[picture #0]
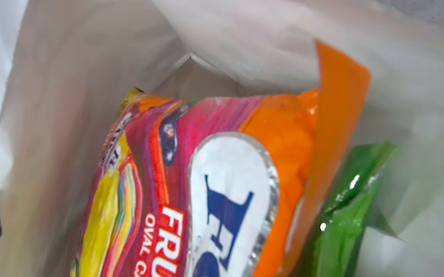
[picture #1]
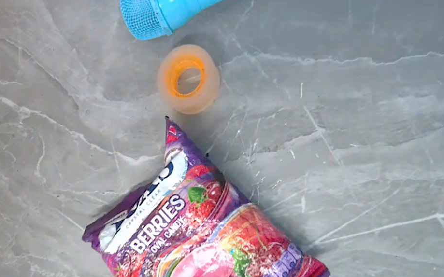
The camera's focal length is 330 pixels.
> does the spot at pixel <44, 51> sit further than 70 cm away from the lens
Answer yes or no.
no
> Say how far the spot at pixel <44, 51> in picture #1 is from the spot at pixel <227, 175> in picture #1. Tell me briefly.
My estimate is 23.7 cm.
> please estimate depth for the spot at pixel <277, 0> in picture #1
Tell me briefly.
28.6 cm.
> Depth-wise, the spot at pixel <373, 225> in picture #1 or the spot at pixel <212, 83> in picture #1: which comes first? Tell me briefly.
Pretty sure it's the spot at pixel <373, 225> in picture #1.
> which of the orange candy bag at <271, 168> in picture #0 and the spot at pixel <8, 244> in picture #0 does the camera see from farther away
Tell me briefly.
The spot at pixel <8, 244> in picture #0, I'd say.
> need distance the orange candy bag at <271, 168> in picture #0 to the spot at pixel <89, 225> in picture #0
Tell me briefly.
About 9.6 cm, straight-line.
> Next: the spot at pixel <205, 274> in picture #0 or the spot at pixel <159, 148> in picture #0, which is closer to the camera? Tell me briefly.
The spot at pixel <205, 274> in picture #0 sits closer.
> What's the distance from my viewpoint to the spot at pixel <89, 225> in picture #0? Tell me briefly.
Somewhere near 14.4 cm.
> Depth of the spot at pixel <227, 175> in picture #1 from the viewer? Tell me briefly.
Its depth is about 27.0 cm.
